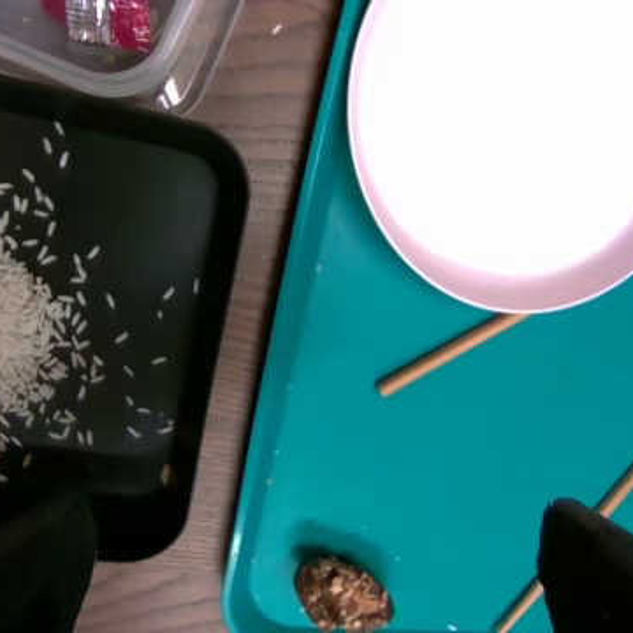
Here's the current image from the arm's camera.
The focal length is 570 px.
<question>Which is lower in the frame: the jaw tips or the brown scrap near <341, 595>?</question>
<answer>The brown scrap near <341, 595></answer>
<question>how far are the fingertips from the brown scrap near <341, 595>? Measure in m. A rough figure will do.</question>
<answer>0.22 m</answer>
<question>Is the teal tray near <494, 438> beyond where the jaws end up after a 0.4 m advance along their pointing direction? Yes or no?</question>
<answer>No</answer>
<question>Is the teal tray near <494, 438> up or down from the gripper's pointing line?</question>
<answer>Down</answer>
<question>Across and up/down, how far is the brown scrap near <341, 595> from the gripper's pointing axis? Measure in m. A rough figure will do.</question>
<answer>0.01 m right, 0.18 m down</answer>
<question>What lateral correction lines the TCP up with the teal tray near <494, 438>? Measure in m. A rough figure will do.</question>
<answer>0.10 m right</answer>
